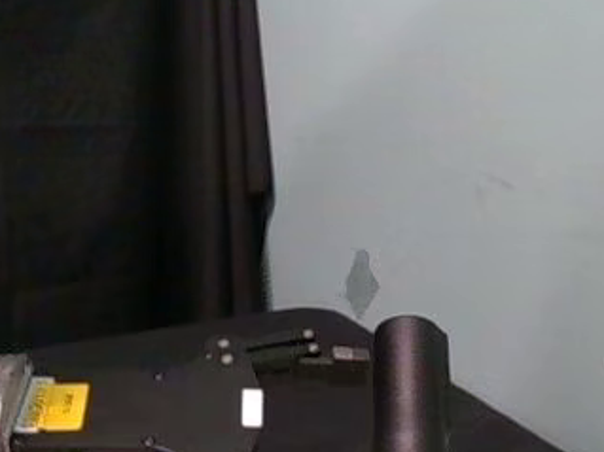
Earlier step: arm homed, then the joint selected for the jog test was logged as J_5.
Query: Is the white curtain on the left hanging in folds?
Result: It hangs in folds, but the fabric on the left is black, not white.
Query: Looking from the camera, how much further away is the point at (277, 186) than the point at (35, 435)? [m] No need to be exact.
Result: 0.65 meters
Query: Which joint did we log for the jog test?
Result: The joint logged for the jog test was J_5.
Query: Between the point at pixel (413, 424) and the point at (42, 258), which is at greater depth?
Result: The point at (42, 258)
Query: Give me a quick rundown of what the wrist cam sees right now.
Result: A dark, flat mechanical surface runs along the bottom, with a black cylinder standing up from it and a yellow label at the lower left. Behind it, black fabric hangs on the left and a pale grey-blue surface fills the right. No gripper fingers are clearly visible.
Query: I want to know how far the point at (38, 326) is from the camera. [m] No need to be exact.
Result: 0.93 meters
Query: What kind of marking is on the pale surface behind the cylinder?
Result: a dark grey, roughly diamond-shaped patch
